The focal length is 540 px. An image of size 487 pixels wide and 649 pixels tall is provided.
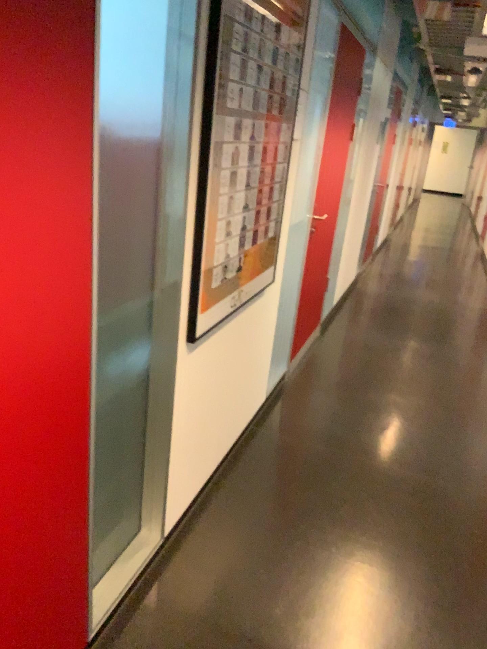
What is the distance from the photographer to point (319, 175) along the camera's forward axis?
3309 mm

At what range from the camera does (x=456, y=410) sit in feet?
11.2

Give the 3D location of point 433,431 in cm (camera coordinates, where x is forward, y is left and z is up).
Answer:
(312, -110, -65)

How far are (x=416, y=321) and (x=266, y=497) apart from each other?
120 inches

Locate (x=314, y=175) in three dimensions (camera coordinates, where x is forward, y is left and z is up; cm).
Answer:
(309, -41, 81)

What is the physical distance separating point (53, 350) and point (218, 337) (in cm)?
103

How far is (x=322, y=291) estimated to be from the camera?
14.1 ft

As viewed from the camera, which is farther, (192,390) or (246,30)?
(192,390)

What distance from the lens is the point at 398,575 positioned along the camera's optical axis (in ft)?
6.72

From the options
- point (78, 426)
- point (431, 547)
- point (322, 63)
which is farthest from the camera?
point (322, 63)

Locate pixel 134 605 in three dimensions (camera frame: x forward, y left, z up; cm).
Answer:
(180, 36, -96)

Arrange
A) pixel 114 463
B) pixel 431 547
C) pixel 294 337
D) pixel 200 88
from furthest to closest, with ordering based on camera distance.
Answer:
pixel 294 337 → pixel 431 547 → pixel 114 463 → pixel 200 88

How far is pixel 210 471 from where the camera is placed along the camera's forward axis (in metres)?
2.45

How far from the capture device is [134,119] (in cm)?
145

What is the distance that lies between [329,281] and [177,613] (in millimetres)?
3296

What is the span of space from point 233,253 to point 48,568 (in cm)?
119

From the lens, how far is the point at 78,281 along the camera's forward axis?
116 centimetres

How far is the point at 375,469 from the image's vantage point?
2701 millimetres

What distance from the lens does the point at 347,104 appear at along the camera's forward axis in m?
3.71

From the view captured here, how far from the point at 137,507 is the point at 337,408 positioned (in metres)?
1.62

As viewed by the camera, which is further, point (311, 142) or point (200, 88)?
point (311, 142)

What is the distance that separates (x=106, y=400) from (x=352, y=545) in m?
1.19

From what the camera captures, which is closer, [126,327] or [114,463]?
[126,327]
